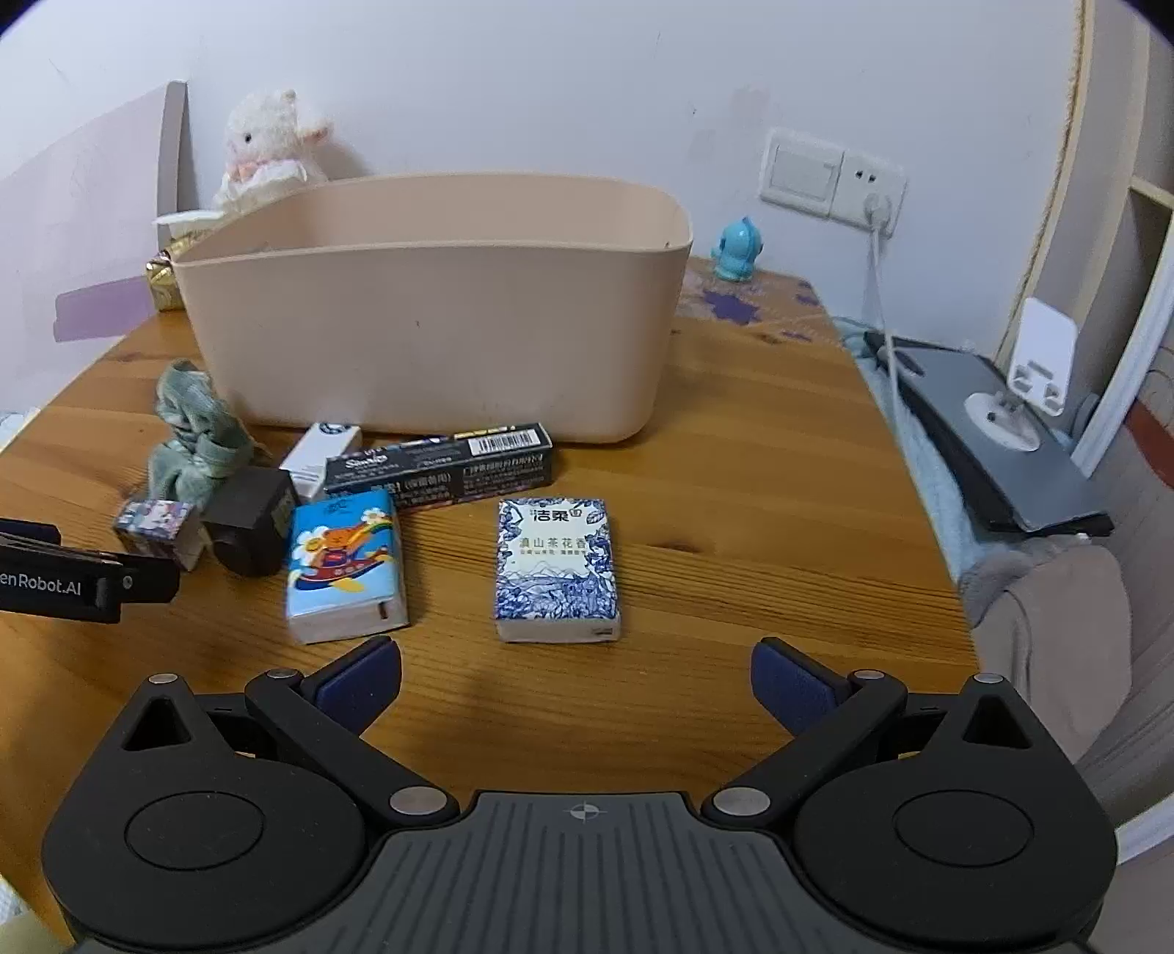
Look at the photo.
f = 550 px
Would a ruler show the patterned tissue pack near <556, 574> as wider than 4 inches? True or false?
false
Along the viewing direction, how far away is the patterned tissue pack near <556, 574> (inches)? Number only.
8.4
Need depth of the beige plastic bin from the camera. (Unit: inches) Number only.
9.0
